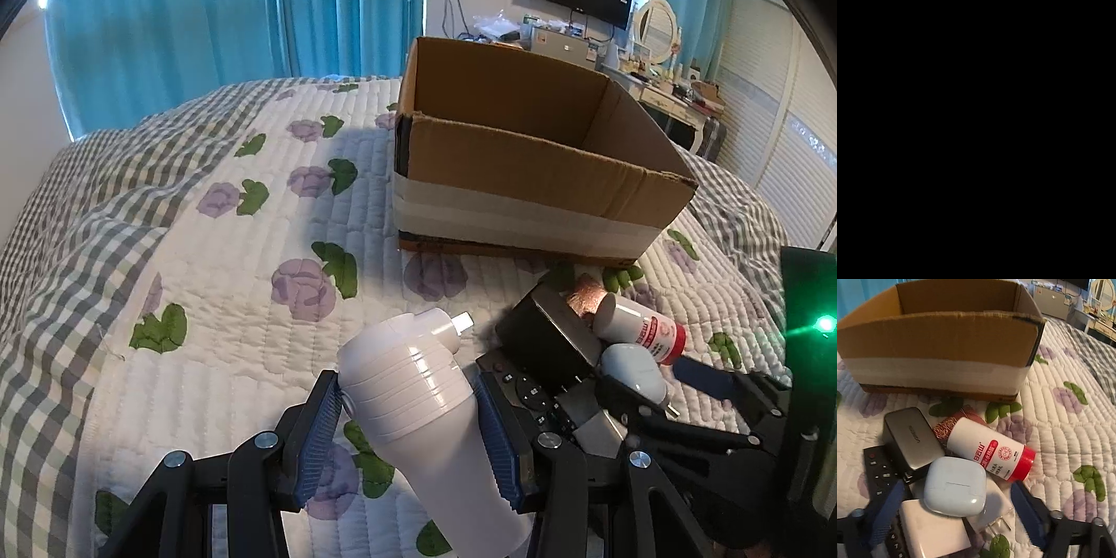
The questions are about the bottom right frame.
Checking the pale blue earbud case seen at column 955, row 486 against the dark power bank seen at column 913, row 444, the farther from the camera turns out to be the dark power bank.
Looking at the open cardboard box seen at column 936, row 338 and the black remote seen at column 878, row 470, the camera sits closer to the open cardboard box.
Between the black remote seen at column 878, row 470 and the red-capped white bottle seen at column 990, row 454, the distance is 106mm.
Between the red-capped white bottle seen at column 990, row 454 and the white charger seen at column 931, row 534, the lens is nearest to the white charger.
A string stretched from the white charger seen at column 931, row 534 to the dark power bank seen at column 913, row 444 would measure 76mm.
